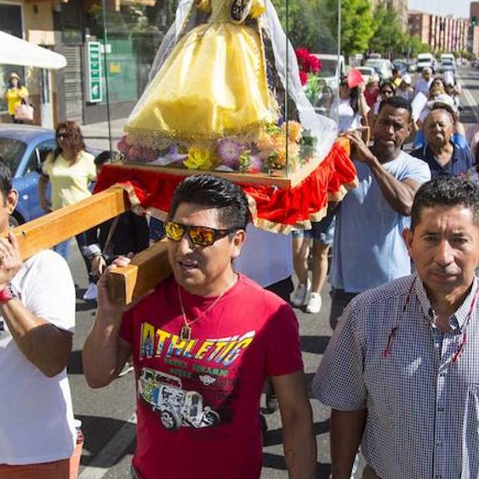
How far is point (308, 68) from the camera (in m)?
4.844
